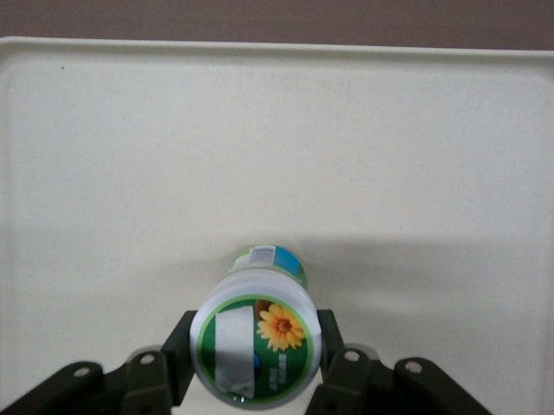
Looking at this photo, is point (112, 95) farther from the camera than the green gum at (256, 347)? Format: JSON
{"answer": true}
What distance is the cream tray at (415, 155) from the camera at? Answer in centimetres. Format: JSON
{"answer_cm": 21.0}
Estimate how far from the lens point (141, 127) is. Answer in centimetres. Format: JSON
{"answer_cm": 21.4}
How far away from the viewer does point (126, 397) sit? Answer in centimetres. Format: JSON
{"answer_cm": 8.1}
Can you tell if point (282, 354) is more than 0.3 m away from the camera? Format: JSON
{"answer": false}
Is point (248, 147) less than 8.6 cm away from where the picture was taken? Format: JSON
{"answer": false}
